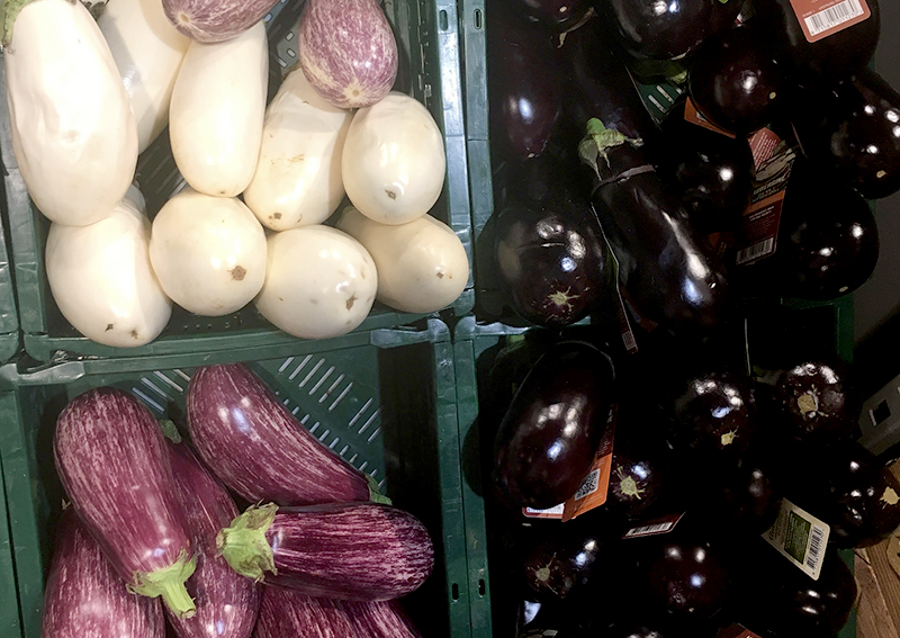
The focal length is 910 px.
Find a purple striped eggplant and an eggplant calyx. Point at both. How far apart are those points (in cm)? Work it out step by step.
Purple striped eggplant: pixel (125, 491), depth: about 66.7 cm
Eggplant calyx: pixel (249, 542), depth: about 68.7 cm
Difference in the image plane: about 9.6 cm
Depth difference = 68.7 - 66.7 = 2.0 cm
Distance = sqrt(difference in the image plane^2 + depth difference^2) = sqrt(9.6^2 + 2.0^2) = 9.8 cm
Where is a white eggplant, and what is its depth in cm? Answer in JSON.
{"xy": [221, 111], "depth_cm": 65.4}
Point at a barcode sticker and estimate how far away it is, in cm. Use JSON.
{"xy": [800, 538], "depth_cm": 81.7}
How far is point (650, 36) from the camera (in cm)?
71.2
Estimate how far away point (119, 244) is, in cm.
64.4
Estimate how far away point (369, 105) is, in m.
0.675
